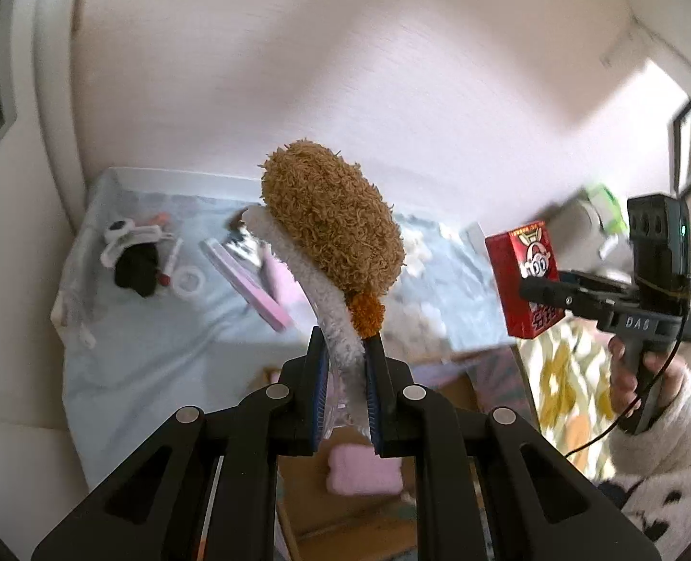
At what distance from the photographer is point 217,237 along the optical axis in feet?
1.129

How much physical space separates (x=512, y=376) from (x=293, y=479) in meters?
0.296

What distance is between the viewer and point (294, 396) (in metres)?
0.075

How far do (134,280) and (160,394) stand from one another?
0.123m

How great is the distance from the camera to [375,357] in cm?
9.1

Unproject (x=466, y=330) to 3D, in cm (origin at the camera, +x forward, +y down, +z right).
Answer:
(46.6, 8.5, 20.5)

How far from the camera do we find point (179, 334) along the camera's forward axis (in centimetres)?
26.5

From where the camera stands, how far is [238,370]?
0.279m

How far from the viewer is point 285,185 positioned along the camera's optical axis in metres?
0.100

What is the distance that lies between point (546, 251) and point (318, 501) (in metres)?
0.312

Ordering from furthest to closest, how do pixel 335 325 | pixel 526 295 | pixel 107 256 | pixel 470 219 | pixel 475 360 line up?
pixel 470 219
pixel 475 360
pixel 107 256
pixel 526 295
pixel 335 325

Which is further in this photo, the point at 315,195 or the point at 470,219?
the point at 470,219

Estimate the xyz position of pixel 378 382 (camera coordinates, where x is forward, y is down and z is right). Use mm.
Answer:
(81, 29, 9)

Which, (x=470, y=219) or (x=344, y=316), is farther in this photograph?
(x=470, y=219)

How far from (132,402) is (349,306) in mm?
253

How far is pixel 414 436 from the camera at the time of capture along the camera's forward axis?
6.4 cm

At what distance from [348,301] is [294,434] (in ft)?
0.158

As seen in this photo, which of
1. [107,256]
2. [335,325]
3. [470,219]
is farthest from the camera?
[470,219]

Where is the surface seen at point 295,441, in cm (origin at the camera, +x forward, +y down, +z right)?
(6.2, 3.8, -1.2)

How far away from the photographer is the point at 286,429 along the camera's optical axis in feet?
0.214

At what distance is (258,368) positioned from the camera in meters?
0.290

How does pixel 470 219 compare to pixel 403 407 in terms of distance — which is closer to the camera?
pixel 403 407
